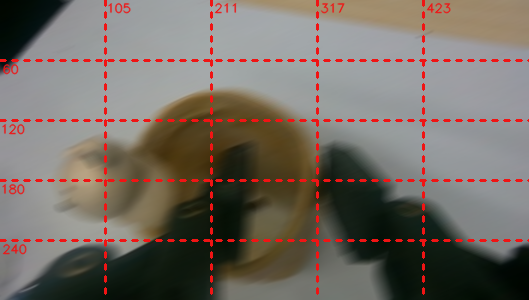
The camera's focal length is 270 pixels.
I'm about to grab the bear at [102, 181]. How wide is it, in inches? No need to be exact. 1
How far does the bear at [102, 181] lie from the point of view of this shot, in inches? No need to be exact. 3
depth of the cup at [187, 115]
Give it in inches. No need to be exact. 4
